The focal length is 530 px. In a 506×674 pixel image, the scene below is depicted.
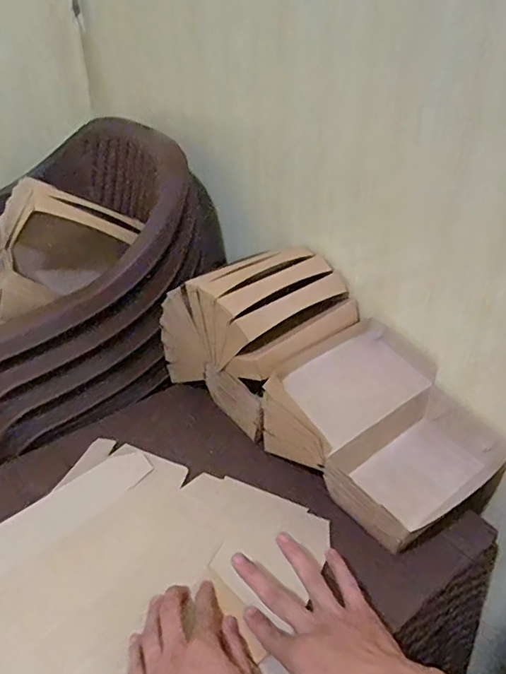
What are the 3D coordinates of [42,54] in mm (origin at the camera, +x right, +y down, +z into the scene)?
(-438, -590, 1110)

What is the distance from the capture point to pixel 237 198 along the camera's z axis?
86.2cm

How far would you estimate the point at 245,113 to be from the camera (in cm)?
77.3

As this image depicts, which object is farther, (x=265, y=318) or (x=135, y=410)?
(x=135, y=410)

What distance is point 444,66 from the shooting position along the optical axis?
519mm

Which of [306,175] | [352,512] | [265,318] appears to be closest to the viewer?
[352,512]

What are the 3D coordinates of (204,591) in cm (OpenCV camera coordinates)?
(-4.7, 25.0, 52.2)

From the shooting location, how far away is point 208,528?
0.59 m

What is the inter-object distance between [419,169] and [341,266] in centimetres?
16.8

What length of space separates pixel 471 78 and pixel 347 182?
0.20 meters

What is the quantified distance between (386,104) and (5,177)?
3.096ft

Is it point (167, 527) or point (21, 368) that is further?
point (21, 368)

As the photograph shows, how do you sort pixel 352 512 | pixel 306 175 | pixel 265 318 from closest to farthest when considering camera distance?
pixel 352 512 < pixel 265 318 < pixel 306 175

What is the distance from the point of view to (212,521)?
60.1cm

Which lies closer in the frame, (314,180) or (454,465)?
(454,465)

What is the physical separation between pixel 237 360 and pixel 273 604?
0.28 m

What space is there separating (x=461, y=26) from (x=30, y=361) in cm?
63.1

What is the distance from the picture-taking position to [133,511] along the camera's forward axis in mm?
623

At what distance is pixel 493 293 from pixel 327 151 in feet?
0.89

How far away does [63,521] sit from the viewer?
0.61 meters

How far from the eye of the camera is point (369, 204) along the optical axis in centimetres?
65.9

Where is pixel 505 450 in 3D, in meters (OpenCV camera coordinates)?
(0.288, 0.129, 0.608)

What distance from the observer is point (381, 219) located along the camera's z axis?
0.65 metres
